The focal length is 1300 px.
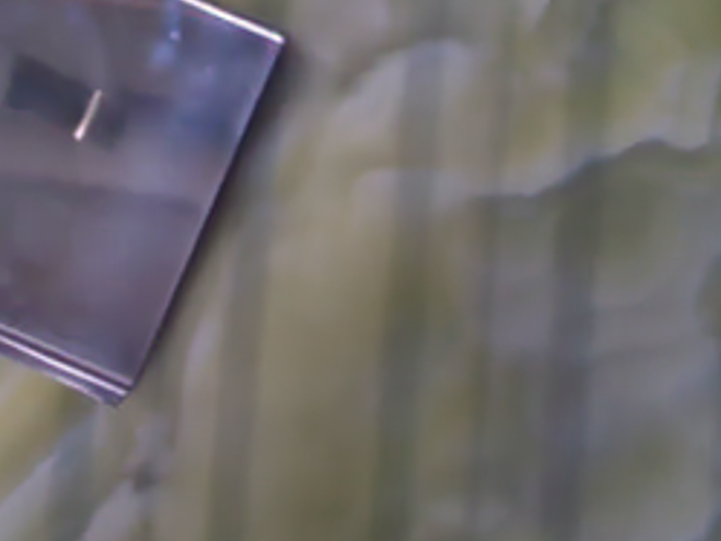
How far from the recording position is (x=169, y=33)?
318mm

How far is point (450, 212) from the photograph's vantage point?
1.062 feet

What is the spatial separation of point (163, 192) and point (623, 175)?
0.367 ft

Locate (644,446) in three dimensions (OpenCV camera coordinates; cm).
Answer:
(6.8, 4.3, 32.2)

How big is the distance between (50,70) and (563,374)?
0.14m

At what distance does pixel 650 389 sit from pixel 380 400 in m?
0.06

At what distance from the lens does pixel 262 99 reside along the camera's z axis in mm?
324

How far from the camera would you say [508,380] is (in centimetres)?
32.2

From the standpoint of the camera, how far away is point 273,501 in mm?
319

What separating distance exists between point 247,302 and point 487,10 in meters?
0.09

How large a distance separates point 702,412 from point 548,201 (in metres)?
0.06

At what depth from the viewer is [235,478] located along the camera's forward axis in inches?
12.57

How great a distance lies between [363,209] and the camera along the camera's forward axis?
323mm

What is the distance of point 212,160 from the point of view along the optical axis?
0.32 metres

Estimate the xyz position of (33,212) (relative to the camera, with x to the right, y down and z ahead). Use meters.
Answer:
(-0.081, -0.014, 0.317)

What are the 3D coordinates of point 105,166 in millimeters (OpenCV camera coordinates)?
(-62, -26, 317)

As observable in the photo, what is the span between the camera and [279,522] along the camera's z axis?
0.32 m

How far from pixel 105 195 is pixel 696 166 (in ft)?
0.47
